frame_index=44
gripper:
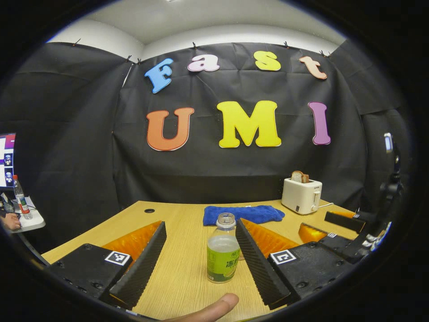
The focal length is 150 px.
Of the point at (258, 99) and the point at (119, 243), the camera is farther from the point at (258, 99).
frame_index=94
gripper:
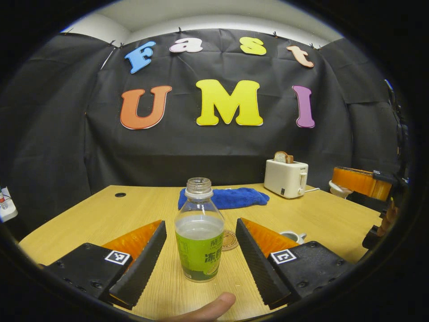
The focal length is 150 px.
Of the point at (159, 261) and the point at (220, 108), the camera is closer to the point at (159, 261).
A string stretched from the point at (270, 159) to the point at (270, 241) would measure 64.0 centimeters.
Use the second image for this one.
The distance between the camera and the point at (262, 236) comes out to 10.5 centimeters.
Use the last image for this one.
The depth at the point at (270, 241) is 9.5 centimeters.
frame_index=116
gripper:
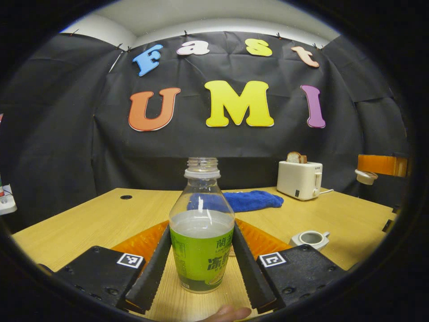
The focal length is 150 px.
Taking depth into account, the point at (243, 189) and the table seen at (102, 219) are 58.5 centimeters apart.
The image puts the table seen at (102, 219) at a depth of 26.2 centimeters.
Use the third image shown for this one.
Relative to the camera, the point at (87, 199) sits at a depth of 49.7 centimeters.
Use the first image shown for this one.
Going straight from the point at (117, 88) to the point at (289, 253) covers 112.3 centimeters.
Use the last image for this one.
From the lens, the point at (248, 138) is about 61.5 centimeters away.
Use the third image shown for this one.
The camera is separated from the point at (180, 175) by 62.4 centimeters.
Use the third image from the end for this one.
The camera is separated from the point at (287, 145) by 67.4 centimeters.
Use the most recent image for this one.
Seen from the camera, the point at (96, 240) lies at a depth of 17.1 centimeters.
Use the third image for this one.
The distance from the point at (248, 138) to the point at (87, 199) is 89.8 centimeters.
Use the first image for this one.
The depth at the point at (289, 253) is 6.5 centimeters.
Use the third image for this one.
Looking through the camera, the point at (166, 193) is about 57.0 centimeters away.
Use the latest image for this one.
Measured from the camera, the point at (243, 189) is 65.0 centimeters away.
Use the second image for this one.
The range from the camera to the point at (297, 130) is 66.5 centimeters.
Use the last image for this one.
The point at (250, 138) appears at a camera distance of 61.6 centimeters.
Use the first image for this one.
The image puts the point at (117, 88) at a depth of 67.2 centimeters.
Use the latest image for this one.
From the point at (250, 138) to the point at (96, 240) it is 67.6 centimeters.
